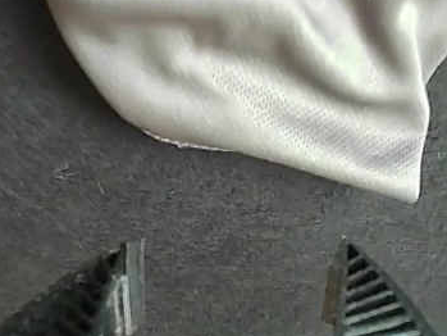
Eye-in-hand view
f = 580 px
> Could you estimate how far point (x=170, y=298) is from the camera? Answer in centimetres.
about 24.1 centimetres
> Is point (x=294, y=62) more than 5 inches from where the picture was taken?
yes
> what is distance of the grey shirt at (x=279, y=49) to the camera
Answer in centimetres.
about 14.6 centimetres
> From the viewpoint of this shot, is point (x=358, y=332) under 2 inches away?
no
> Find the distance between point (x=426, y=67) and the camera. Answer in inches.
about 7.0 inches
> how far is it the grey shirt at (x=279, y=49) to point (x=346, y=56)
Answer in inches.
about 0.8 inches
